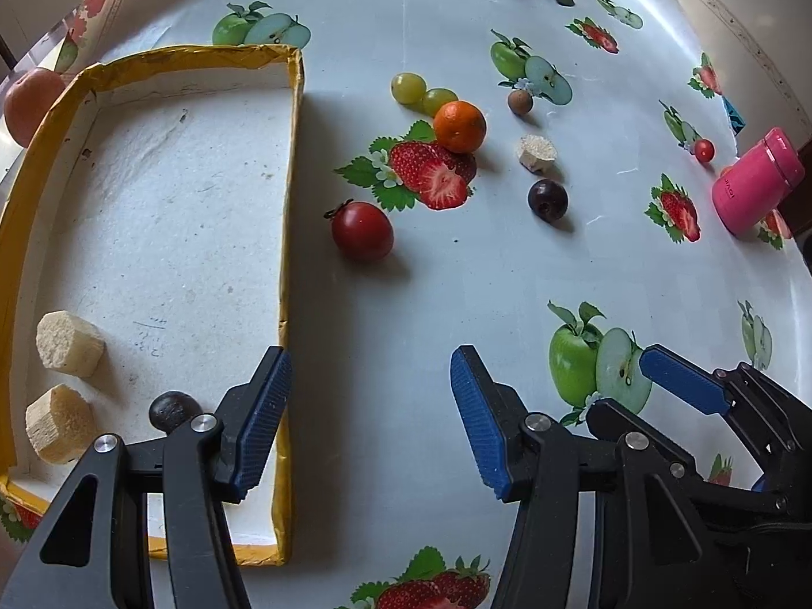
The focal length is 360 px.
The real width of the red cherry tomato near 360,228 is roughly 0.029 m.
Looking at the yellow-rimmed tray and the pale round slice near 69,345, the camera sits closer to the pale round slice.
